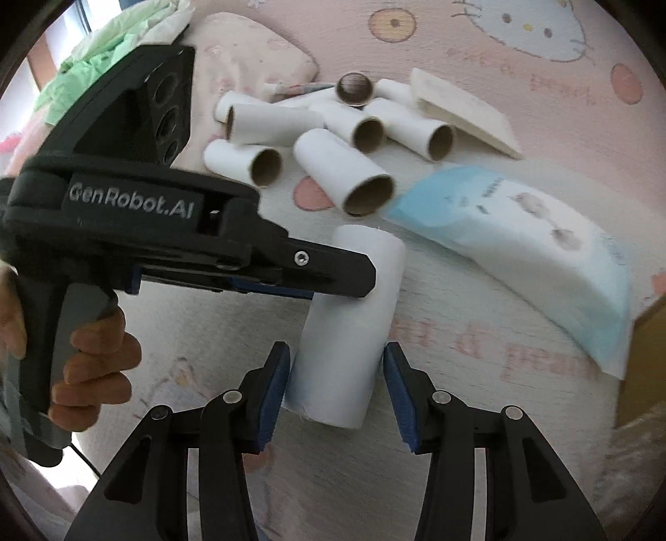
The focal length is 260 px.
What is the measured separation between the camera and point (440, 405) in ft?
0.23

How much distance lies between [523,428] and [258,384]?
9.4cm

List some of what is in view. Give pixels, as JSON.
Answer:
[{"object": "pink pillow", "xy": [254, 63]}, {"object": "flat beige card", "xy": [462, 112]}]

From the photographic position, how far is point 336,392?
106 millimetres

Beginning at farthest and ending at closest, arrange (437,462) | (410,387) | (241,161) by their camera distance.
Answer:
(241,161) > (410,387) > (437,462)

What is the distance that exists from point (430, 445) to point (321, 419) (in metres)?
0.06

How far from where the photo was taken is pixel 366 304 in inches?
4.54

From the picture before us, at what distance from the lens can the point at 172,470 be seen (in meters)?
0.05

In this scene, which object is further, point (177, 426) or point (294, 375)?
point (294, 375)

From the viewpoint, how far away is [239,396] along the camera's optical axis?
78mm

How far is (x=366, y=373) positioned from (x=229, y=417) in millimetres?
65

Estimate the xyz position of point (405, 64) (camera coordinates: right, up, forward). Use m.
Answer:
(0.103, 0.302, 0.256)

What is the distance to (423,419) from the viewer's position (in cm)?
6.8

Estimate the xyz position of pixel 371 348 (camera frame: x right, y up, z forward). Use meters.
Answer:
(0.018, -0.032, 0.114)

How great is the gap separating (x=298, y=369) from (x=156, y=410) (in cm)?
6.6

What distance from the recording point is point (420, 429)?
6.5cm

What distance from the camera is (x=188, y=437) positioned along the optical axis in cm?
6.3

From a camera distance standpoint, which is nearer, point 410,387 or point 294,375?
point 410,387
